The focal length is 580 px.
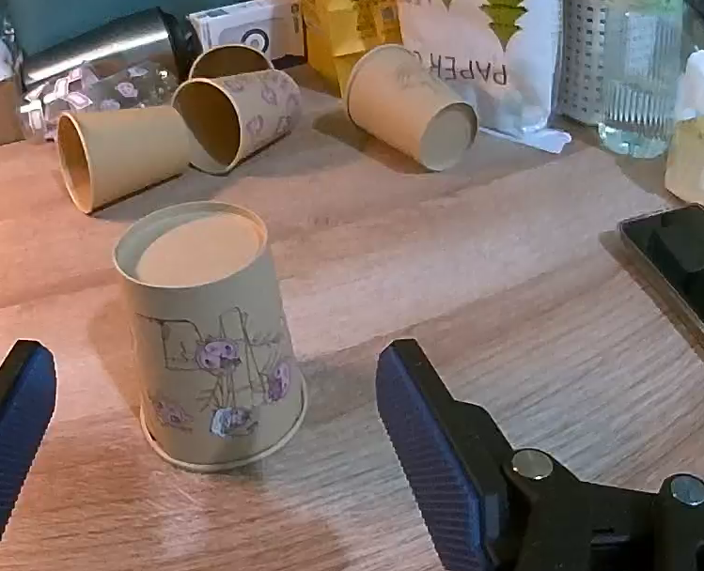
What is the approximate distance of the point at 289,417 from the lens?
0.738 ft

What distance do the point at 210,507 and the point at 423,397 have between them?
0.131 m

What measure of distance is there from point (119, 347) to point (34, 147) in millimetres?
299

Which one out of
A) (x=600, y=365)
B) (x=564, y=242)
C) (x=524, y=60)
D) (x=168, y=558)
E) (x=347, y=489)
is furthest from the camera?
(x=524, y=60)

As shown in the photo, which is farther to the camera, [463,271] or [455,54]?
[455,54]

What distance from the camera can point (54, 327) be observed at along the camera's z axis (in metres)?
0.274

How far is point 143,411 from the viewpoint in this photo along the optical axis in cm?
22.8

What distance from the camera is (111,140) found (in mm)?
340

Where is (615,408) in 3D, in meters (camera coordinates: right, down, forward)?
(0.117, 0.056, 0.232)

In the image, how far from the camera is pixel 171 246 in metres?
0.194

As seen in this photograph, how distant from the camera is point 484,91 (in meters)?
0.425

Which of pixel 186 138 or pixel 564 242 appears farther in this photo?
pixel 186 138

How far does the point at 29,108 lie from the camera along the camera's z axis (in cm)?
43.6

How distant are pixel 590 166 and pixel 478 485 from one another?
0.368 meters

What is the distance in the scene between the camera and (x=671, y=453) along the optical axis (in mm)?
211

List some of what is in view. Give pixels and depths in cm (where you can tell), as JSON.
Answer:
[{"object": "wooden table", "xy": [460, 256], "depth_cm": 32.3}, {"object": "tan paper cup", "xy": [211, 346], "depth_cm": 18.4}, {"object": "water bottle", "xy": [638, 3]}]

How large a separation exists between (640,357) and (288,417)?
0.167 metres

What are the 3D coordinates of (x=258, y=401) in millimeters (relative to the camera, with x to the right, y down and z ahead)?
(-33, 42, 205)
